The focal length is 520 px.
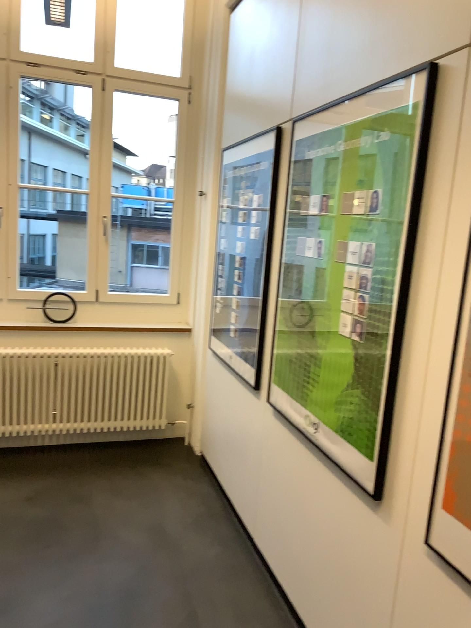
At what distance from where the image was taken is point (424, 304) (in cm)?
148

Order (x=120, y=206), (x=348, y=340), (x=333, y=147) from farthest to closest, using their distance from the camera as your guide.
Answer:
(x=120, y=206) > (x=333, y=147) > (x=348, y=340)

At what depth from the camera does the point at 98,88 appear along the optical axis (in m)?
3.64

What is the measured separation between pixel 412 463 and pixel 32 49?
350cm

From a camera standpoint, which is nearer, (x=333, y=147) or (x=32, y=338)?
(x=333, y=147)

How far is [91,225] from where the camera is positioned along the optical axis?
149 inches

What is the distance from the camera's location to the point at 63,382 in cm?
365

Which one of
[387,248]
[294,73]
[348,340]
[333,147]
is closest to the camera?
[387,248]

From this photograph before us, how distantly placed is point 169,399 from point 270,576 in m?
1.68

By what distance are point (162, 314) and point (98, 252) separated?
66 centimetres

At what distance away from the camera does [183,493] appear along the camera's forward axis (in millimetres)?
3203

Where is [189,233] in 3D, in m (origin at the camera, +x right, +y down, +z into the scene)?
(-0.34, -0.55, 3.89)

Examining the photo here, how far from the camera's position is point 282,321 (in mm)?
2430

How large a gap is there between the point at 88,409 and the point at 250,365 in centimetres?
151

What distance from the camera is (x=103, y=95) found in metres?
3.67

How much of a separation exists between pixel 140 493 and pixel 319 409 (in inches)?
64.1

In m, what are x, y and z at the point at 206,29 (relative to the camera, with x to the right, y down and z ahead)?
(-0.20, -1.99, 3.75)

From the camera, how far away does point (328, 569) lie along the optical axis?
77.5 inches

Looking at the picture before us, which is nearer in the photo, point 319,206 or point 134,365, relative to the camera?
point 319,206

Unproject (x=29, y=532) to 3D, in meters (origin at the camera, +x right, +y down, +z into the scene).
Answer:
(-1.05, 1.15, 2.68)

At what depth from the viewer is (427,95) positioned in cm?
148

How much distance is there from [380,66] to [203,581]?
2.27 meters

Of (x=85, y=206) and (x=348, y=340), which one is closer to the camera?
(x=348, y=340)
